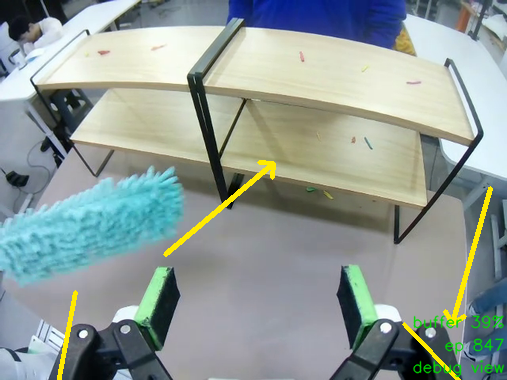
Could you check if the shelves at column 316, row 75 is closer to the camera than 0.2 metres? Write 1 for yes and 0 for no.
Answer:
0
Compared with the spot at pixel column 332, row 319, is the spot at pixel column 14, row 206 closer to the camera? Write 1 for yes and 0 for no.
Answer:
0
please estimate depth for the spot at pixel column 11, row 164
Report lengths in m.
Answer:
About 1.978 metres
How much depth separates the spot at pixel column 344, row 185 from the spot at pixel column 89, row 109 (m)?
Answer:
About 1.722 metres
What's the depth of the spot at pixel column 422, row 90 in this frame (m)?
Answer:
About 0.361 metres
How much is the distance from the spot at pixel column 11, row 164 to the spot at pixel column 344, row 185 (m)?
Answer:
About 2.865 metres
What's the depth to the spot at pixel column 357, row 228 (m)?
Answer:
About 0.616 metres
